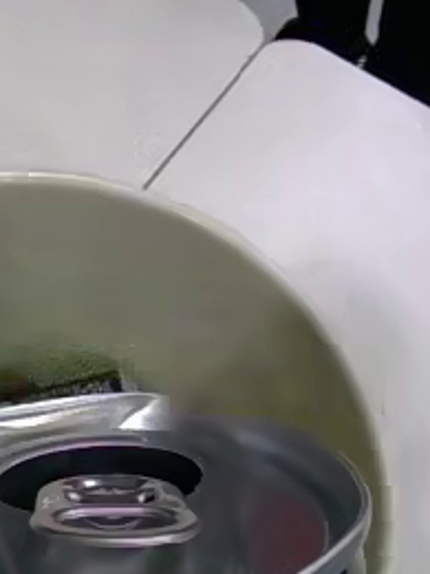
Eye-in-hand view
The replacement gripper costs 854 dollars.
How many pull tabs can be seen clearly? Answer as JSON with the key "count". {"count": 1}
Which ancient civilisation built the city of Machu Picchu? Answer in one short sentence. Machu Picchu was built by the Inca civilisation.
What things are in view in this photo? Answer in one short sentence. A metal drink can with a pull tab, a round pale container, white table surfaces and something black in the top corner are in view.
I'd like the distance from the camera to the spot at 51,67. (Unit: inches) 25.5 inches.
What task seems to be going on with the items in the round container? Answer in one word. Sorting
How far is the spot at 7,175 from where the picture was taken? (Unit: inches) 11.6 inches.
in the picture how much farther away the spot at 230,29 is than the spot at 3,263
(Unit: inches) 15.9 inches.
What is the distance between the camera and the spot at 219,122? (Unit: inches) 25.8 inches.
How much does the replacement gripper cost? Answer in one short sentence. The replacement gripper costs 854 dollars.
